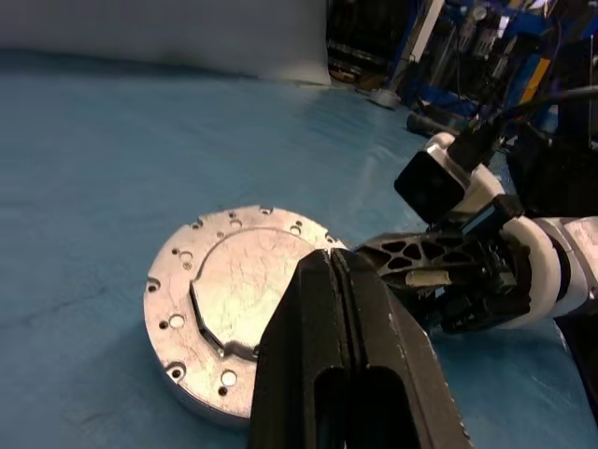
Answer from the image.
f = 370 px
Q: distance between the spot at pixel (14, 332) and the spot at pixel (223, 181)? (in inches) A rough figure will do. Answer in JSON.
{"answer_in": 8}
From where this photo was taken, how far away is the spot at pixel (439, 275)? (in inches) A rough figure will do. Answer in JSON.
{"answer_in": 7}
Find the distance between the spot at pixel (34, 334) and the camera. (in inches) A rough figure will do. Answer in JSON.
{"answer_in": 6}
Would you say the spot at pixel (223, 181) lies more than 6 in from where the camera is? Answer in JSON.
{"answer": true}
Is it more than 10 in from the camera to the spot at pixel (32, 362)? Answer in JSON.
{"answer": false}
